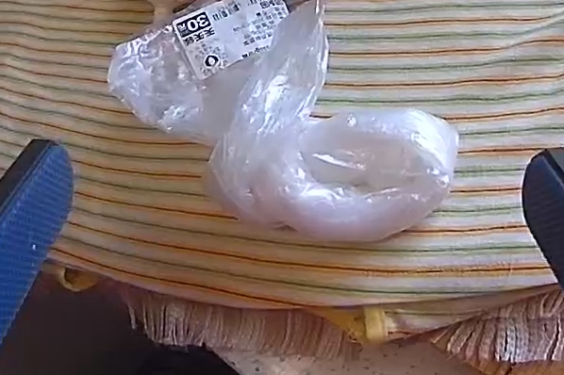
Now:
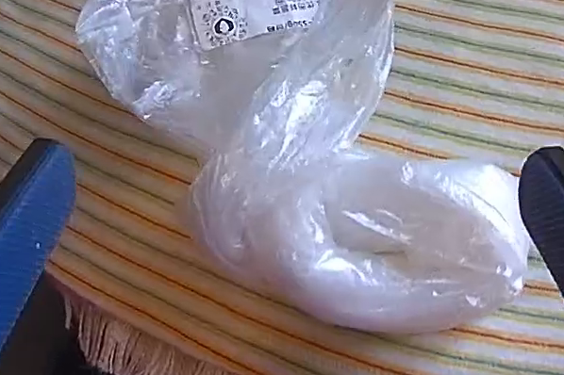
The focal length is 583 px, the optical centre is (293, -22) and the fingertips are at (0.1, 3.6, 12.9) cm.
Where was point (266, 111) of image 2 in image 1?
[250, 101]
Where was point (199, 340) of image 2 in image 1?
[236, 291]
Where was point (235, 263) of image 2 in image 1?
[248, 208]
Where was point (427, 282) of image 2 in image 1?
[383, 192]
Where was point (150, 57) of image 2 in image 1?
[163, 92]
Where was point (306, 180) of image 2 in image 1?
[284, 139]
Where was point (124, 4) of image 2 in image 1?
[137, 59]
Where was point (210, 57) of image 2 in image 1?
[206, 84]
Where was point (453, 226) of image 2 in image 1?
[392, 152]
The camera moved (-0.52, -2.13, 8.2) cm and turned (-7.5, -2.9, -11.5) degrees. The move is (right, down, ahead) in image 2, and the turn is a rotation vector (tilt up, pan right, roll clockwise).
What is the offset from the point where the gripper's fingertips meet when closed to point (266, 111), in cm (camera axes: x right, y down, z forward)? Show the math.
In image 1: (250, 101)
Lens distortion: small
Without the rotation = (250, 101) rotated by (7.5, 2.9, 11.5) degrees = (264, 15)
Shift in y = 15 − 111 = -96 px
Pixels from centre = 15 − (-22) = 37 px
Depth = (focal length × move down − pixels from centre × move ahead) / shift = (583 × (-2.13) − 37 × 8.2) / (-96) = (-1241.79 − 303.4) / (-96) = -1545.19 / (-96) = 16.1 cm
Right of the camera = (x − centre x) × depth / focal length = (266 − 293) × 16.1 / 583 = -0.7 cm
Down from the camera = (y − centre y) × depth / focal length = (111 − (-22)) × 16.1 / 583 = 3.7 cm
From the fingertips = (right, down, depth) − fingertips = (-0.7, 3.7, 16.1) − (0.1, 3.6, 12.9) = (-0.8, 0.1, 3.2) cm
Between the fingers? no
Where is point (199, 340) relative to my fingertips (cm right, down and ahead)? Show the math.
In image 1: (236, 291)
Lens distortion: too large to triangulate
Depth ≈ 16.8 cm
Right of the camera ≈ -3.2 cm
Down from the camera ≈ 12.3 cm
From the fingertips = (right, down, depth) − fingertips = (-3.2, 12.3, 16.8) − (0.1, 3.6, 12.9) = (-3.3, 8.7, 3.9) cm
Between the fingers? no
